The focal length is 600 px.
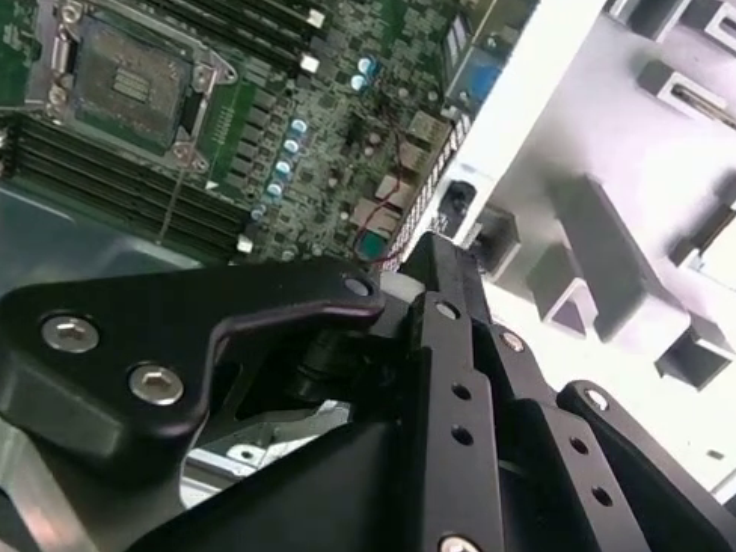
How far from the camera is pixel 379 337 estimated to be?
11.0 centimetres

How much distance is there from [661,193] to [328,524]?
347 millimetres

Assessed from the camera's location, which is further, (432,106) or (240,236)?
(240,236)

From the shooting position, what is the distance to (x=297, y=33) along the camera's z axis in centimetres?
31.3

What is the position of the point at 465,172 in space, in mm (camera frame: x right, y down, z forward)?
(31, -33, 189)

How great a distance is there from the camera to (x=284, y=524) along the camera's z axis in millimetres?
66

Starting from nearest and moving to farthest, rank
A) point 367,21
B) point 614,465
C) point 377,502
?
point 377,502 → point 614,465 → point 367,21

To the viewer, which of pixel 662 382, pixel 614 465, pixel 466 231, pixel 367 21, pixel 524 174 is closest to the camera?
pixel 614 465

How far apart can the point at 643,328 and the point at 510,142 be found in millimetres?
110

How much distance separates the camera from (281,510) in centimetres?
6.7

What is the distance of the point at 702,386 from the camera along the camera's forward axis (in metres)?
0.376

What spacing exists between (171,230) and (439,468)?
1.104 feet

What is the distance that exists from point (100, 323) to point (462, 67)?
17.1 centimetres

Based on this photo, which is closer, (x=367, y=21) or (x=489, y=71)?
(x=489, y=71)

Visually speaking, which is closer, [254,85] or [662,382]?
[254,85]

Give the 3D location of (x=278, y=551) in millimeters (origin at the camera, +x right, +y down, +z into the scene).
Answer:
(-9, 29, 62)

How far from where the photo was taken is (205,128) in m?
0.347

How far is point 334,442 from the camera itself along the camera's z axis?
0.082 meters

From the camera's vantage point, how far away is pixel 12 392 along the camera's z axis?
0.068m

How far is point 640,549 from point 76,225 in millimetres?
372

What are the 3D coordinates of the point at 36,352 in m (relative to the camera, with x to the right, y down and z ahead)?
(-0.037, 0.009, 0.069)

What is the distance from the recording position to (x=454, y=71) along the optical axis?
22.2 centimetres

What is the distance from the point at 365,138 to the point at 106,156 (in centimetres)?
15.3
